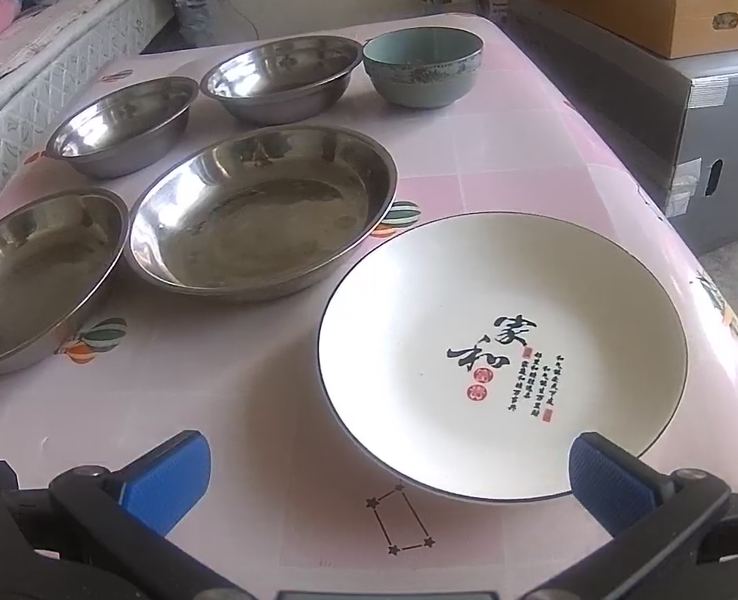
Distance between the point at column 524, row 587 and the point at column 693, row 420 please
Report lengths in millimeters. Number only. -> 125
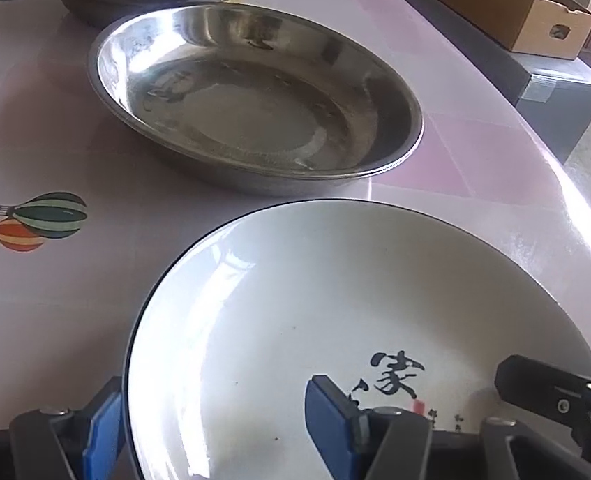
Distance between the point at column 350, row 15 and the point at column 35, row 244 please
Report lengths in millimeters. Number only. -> 409
